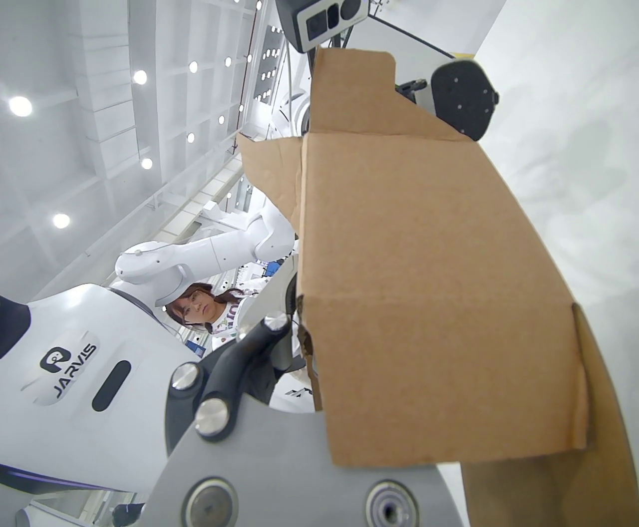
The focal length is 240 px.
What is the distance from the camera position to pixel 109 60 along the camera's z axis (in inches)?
129.62

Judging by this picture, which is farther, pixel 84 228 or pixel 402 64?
pixel 84 228

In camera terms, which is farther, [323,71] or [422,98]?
[422,98]

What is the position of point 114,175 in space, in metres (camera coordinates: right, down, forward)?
(-3.610, -1.247, 3.980)

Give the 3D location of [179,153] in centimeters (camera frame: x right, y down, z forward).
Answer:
(-291.7, -194.9, 486.7)

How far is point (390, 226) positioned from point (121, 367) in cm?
43.3

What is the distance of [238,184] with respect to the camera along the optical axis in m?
6.002

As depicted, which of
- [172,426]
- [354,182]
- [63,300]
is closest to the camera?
[172,426]

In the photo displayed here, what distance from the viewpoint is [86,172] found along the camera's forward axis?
12.121 ft

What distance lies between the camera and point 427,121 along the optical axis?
108 mm

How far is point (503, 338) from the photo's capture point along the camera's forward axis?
61 millimetres

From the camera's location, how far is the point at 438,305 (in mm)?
64

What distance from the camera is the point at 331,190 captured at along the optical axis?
3.42 inches

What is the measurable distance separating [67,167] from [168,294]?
189.16 inches

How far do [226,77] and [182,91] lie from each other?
48.93 inches

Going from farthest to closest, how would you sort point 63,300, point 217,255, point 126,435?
point 217,255, point 63,300, point 126,435

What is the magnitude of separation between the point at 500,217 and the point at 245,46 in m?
7.006

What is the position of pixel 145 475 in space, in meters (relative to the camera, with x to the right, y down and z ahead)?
(-0.255, 0.337, 0.305)

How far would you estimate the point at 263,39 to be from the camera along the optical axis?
501.7 cm

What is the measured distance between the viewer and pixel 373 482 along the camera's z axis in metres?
0.048

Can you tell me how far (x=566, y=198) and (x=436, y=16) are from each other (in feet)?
7.820

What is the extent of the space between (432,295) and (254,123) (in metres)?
7.058
